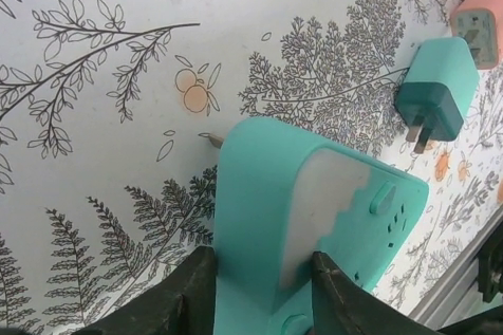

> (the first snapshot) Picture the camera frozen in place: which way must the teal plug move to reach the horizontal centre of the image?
Left.
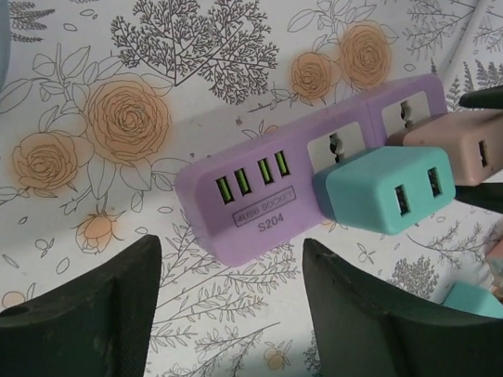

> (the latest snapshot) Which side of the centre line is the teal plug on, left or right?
Right.
